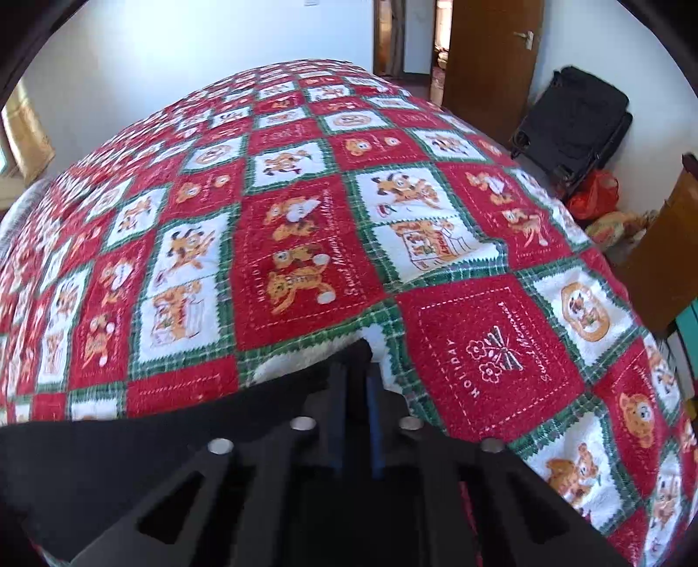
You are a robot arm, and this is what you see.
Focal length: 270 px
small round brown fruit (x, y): Not in this picture.
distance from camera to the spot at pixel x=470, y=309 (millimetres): 146
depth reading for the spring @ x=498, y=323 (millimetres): Not in view.
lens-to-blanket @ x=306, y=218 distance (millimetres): 196
